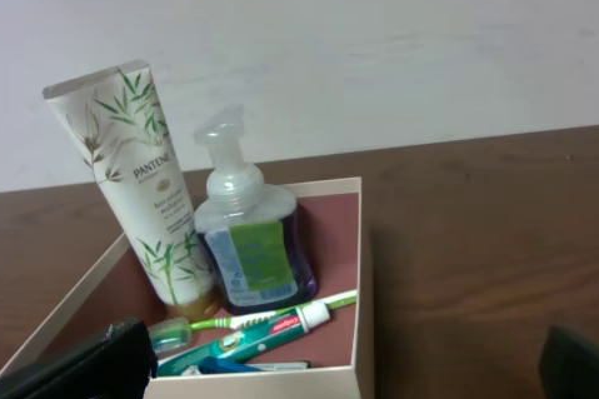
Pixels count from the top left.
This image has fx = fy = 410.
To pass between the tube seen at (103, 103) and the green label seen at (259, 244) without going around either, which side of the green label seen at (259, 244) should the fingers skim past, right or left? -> left
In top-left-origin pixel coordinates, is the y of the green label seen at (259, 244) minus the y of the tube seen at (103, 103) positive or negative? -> positive
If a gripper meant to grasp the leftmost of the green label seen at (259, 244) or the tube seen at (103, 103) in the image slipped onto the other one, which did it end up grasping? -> the green label
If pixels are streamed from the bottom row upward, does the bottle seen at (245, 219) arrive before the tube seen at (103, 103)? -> yes
